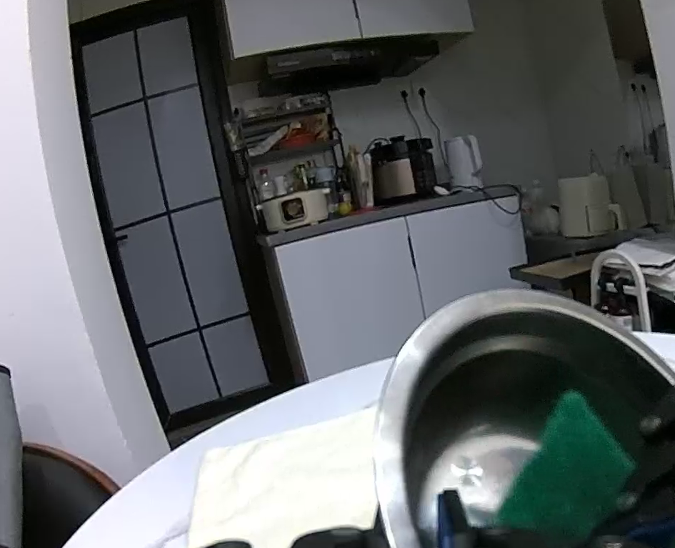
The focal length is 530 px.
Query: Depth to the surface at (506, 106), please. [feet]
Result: 7.9 feet
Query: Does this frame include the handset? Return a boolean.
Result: false
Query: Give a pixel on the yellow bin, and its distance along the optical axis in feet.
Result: I can't tell, because I don't see any yellow bin.
